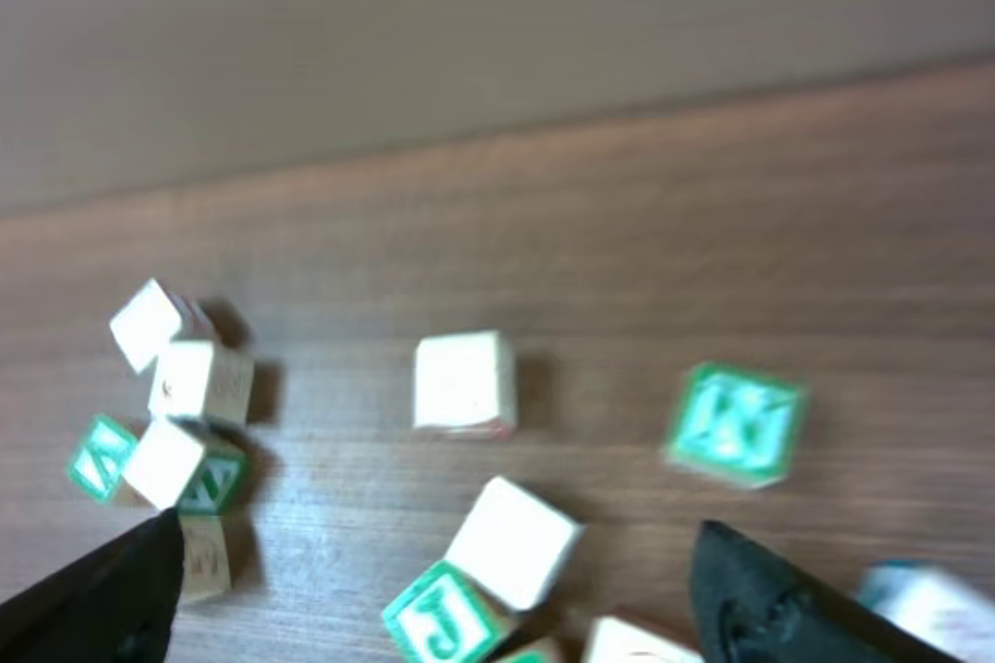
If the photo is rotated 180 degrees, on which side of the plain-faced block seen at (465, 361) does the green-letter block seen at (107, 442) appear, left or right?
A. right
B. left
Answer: A
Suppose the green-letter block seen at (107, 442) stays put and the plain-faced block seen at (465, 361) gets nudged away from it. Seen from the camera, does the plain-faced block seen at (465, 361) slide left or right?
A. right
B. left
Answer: A
